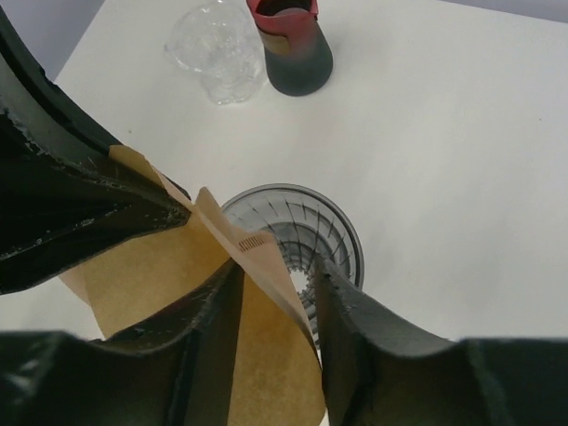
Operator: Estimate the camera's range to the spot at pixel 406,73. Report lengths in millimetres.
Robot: approximately 462mm
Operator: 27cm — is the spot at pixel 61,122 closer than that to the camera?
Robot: yes
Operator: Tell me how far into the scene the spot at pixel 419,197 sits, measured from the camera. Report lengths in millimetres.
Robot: approximately 415mm
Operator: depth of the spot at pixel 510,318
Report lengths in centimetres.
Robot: approximately 36.1cm
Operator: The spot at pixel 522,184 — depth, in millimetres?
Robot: approximately 394mm
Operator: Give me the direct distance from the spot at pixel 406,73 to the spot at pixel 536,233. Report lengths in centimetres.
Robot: approximately 24.4cm
